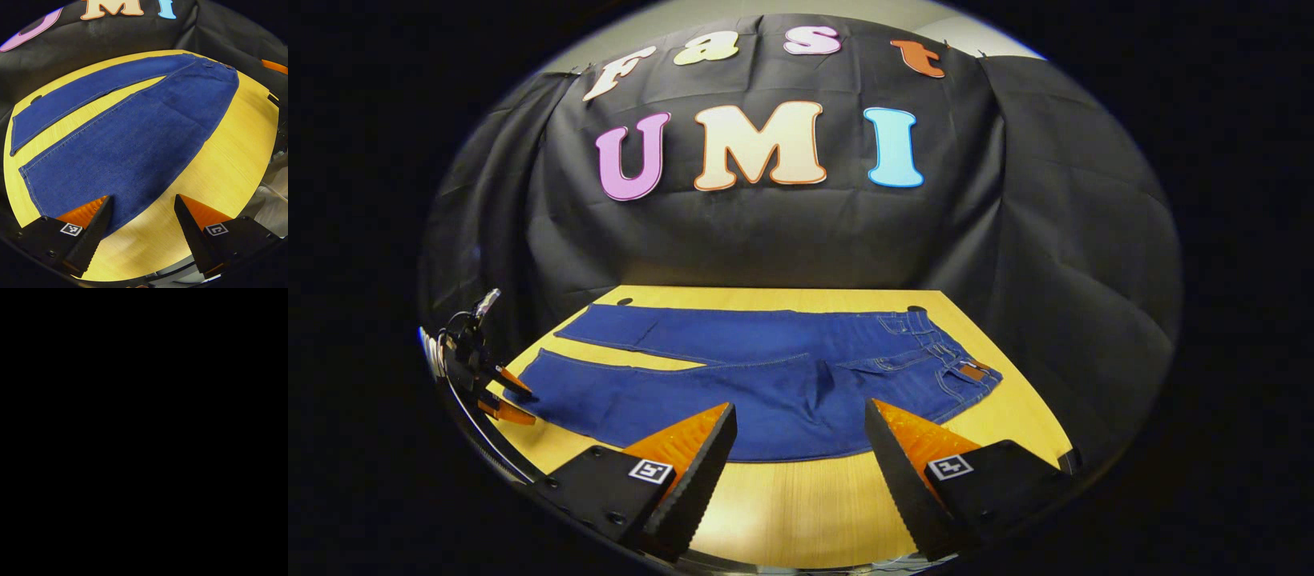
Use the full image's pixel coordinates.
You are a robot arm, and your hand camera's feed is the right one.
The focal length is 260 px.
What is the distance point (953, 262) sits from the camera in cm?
80.2

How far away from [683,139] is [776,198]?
1.213ft

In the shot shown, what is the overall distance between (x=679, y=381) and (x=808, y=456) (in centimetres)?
23.9

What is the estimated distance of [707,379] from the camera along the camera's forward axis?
0.370 meters

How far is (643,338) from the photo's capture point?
47.1 centimetres

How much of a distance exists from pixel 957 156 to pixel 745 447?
3.428ft

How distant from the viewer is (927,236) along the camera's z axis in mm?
762

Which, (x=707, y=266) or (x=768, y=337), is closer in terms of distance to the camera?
(x=768, y=337)

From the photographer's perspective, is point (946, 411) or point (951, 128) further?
point (951, 128)

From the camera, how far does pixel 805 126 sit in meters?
0.609

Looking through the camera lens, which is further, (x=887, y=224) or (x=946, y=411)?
(x=887, y=224)

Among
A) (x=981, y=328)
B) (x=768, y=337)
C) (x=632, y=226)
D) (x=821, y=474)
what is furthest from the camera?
(x=981, y=328)

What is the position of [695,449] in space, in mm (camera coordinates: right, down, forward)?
(-45, 76, 86)

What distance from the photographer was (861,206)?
71.4cm

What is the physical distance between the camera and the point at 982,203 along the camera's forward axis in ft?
2.319

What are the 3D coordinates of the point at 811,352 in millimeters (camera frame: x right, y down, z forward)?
(21, 114, 444)

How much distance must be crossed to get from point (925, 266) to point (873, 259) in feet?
0.663

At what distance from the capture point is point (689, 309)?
613 millimetres

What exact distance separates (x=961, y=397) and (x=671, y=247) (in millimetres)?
843

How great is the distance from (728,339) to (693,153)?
0.612 metres

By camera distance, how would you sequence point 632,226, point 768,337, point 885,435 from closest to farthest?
point 885,435 → point 768,337 → point 632,226

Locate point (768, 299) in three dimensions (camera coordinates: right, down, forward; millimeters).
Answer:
(-89, 14, 710)

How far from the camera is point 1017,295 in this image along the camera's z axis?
725mm
